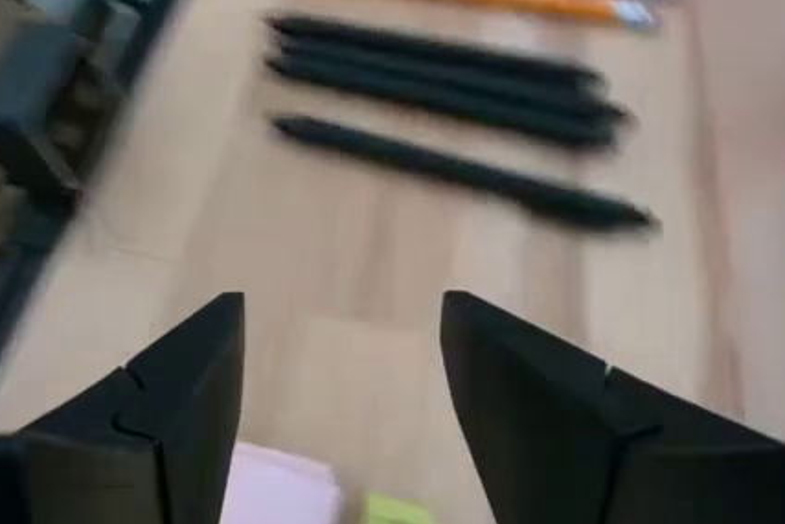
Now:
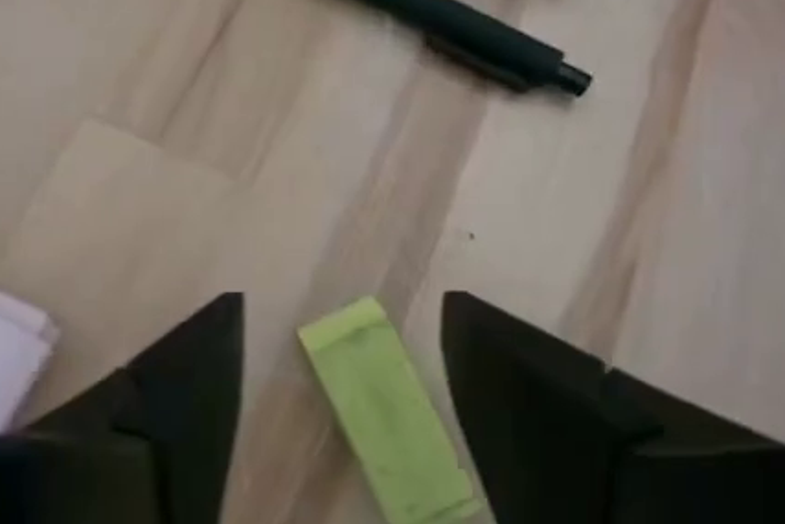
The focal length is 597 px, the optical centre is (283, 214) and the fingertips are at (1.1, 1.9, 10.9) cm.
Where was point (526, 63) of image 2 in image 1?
[602, 212]
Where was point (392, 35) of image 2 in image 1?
[501, 208]
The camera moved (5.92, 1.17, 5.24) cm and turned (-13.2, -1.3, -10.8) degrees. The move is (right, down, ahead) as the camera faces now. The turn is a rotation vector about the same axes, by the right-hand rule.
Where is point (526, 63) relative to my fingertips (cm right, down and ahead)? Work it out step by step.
In image 1: (602, 212)
Lens distortion: small
Without the rotation = (602, 212) rotated by (13.2, 1.3, 10.8) degrees = (633, 136)
Parallax in x = 633 - 526 = 107 px
Pixels from centre = 633 - 283 = 350 px
Depth = (focal length * move right - pixels from centre * move ahead) / parallax = (597 * 5.92 - 350 * 5.24) / 107 = (3534.24 - 1834) / 107 = 1700.24 / 107 = 15.9 cm
Right of the camera = (x - centre x) * depth / focal length = (526 - 283) * 15.9 / 597 = 6.5 cm
Down from the camera = (y - centre y) * depth / focal length = (63 - 214) * 15.9 / 597 = -4.0 cm
Offset = (right, down, depth) - fingertips = (6.5, -4.0, 15.9) - (1.1, 1.9, 10.9) = (5.4, -5.9, 5.0) cm
Is that point where the fingertips would close? no
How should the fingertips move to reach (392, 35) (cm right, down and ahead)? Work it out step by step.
In image 1: (501, 208)
Lens distortion: small
Without the rotation = (501, 208) rotated by (13.2, 1.3, 10.8) degrees = (532, 112)
Parallax in x = 532 - 392 = 140 px
Pixels from centre = 532 - 283 = 249 px
Depth = (focal length * move right - pixels from centre * move ahead) / parallax = (597 * 5.92 - 249 * 5.24) / 140 = (3534.24 - 1304.76) / 140 = 2229.48 / 140 = 15.9 cm
Right of the camera = (x - centre x) * depth / focal length = (392 - 283) * 15.9 / 597 = 2.9 cm
Down from the camera = (y - centre y) * depth / focal length = (35 - 214) * 15.9 / 597 = -4.8 cm
Offset = (right, down, depth) - fingertips = (2.9, -4.8, 15.9) - (1.1, 1.9, 10.9) = (1.8, -6.7, 5.0) cm
Is that point where the fingertips would close? no
